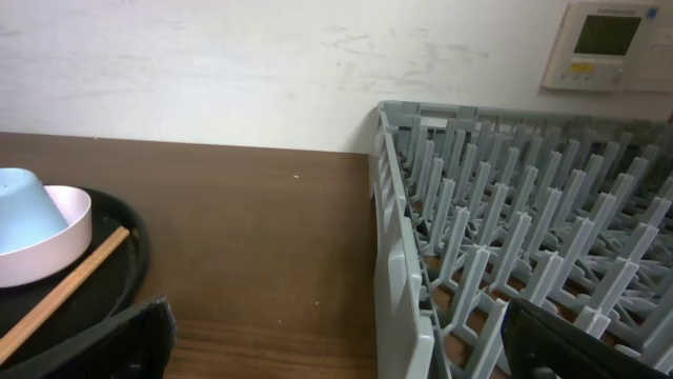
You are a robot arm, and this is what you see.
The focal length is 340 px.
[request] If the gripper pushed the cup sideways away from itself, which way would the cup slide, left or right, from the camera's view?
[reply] left
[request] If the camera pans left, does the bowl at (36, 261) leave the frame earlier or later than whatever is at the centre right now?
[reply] later
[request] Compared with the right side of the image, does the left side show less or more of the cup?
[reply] more
